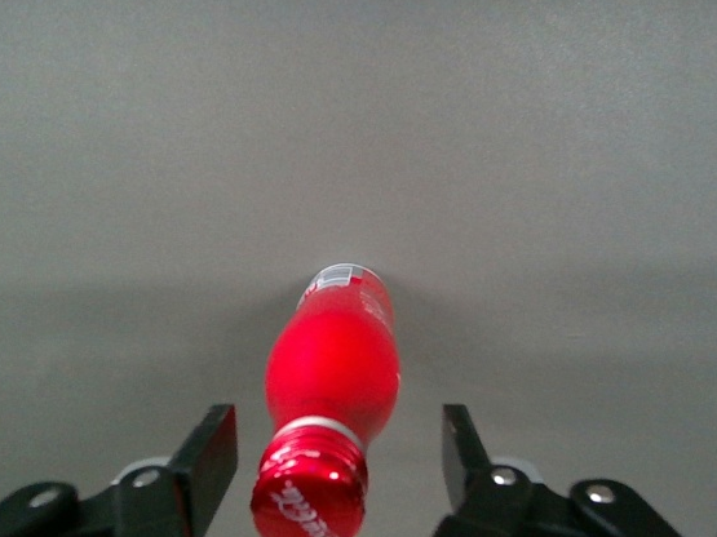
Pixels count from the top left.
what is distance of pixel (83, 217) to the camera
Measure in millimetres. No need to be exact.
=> 284mm.
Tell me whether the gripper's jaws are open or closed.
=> The jaws are open.
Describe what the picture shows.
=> A red bottle with a red cap sits between the two black jaws of a gripper, against a plain grey surface.
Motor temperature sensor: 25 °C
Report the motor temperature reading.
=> 25 °C
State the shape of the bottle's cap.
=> The cap is round, like a short cylinder.
